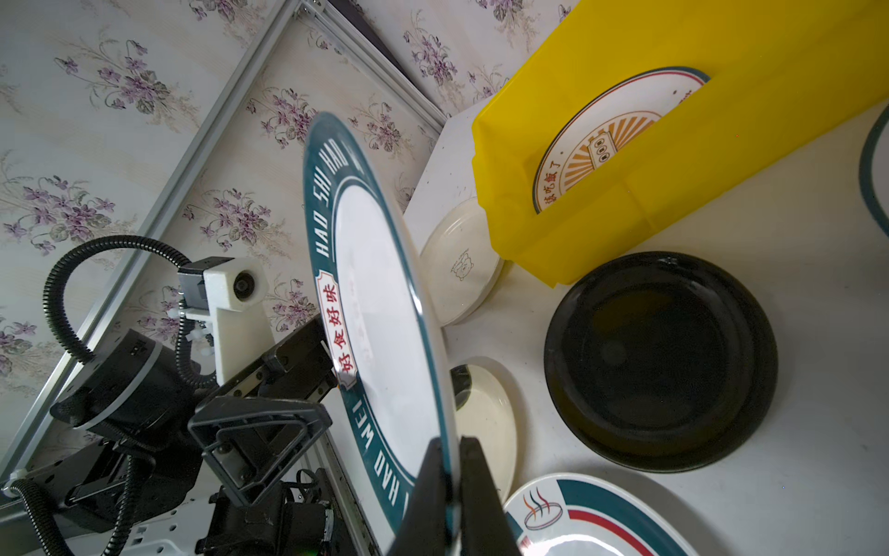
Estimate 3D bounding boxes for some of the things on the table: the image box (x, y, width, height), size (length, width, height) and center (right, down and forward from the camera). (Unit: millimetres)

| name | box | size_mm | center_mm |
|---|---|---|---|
| black plate | [545, 252, 232, 220] | [141, 141, 20] | [147, 53, 231] |

